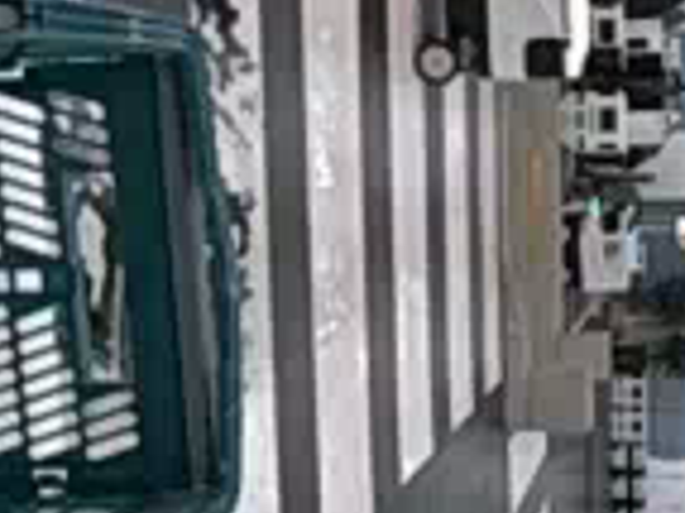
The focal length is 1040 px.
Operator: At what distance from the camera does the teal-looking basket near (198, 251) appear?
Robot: About 17.4 in.
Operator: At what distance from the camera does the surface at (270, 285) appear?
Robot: About 115.2 in.
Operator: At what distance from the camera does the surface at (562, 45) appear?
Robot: About 168.4 in.
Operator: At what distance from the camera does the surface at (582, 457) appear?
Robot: About 460.4 in.
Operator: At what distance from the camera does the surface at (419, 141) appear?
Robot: About 178.9 in.
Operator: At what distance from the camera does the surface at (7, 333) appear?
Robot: About 18.6 in.
